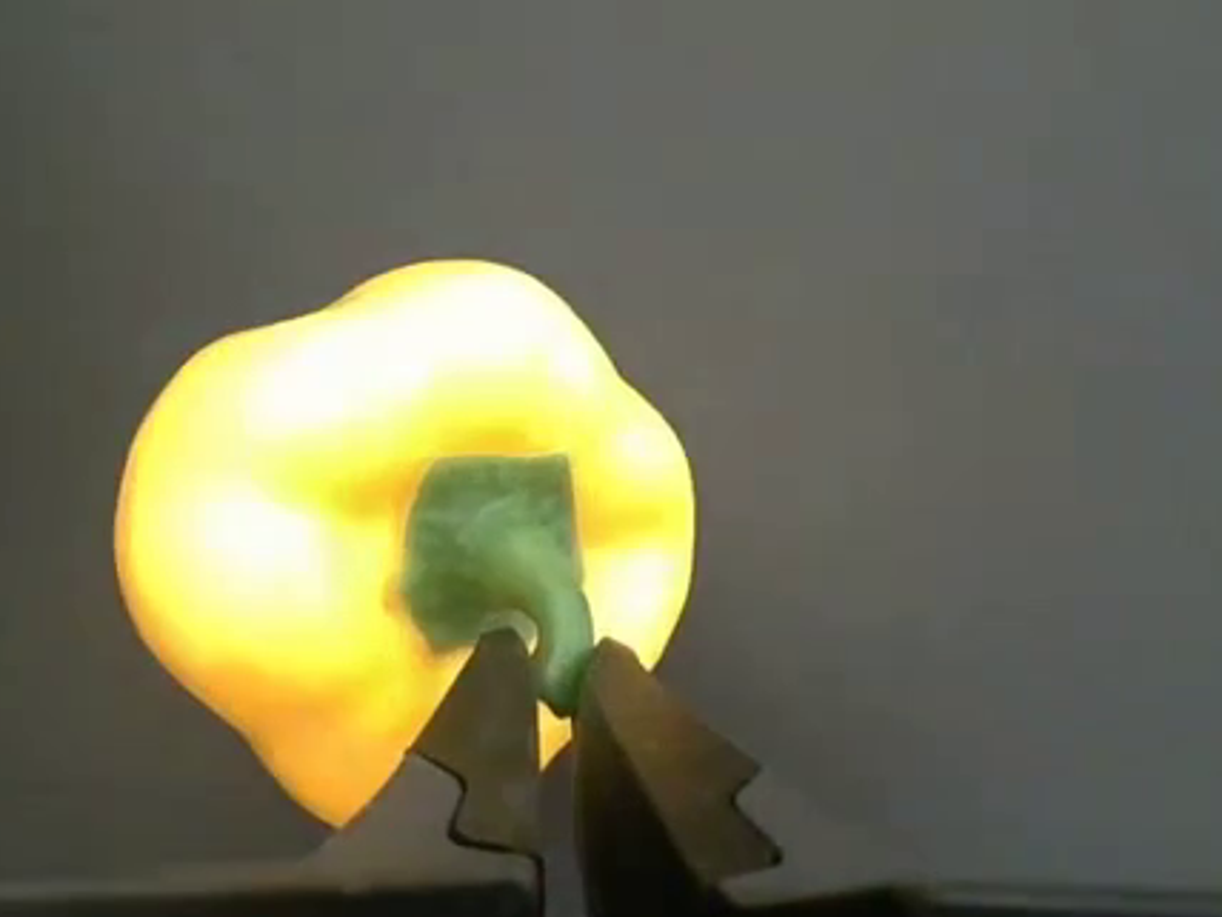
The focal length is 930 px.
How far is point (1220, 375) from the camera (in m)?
0.20
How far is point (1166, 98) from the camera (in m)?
0.20
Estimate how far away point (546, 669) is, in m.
0.10
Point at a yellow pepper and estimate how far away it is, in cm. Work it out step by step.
Position in the image: (406, 487)
Endpoints: (213, 708), (599, 343)
Size in pixels = √((599 - 213)² + (708 - 343)²) = 531 px
Actual size ≈ 6.7 cm
Depth = focal length · actual size / size in pixels = 930 · 6.7 / 531 = 11.7 cm
